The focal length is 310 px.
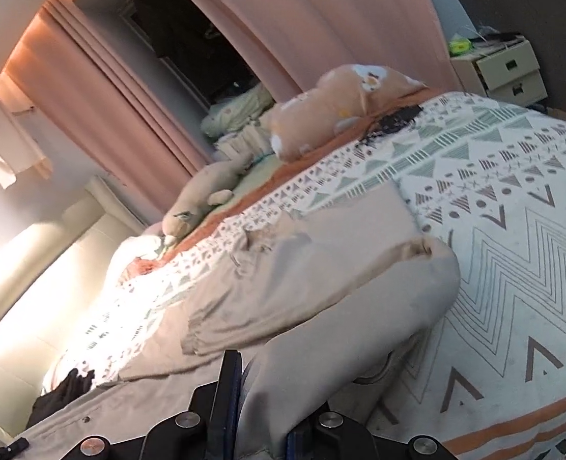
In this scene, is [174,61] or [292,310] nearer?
[292,310]

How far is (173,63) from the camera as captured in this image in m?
1.98

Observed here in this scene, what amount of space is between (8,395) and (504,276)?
5.240 ft

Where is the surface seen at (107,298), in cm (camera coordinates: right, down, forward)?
(-72.5, 26.6, 113.7)

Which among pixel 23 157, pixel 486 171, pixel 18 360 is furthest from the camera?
pixel 23 157

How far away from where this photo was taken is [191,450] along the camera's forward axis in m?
0.06

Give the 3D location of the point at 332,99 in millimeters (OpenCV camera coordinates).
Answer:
(191, -498, 1119)

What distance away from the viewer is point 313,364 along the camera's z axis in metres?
0.09

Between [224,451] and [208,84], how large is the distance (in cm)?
240.4

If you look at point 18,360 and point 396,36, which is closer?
point 18,360

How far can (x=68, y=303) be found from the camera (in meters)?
1.25

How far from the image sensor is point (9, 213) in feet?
3.43

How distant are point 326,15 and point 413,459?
6.055ft

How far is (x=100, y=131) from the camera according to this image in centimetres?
157.3

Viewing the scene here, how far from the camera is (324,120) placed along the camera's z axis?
1.13 m

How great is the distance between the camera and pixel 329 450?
0.06 metres

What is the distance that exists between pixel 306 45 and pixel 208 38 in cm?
86.4
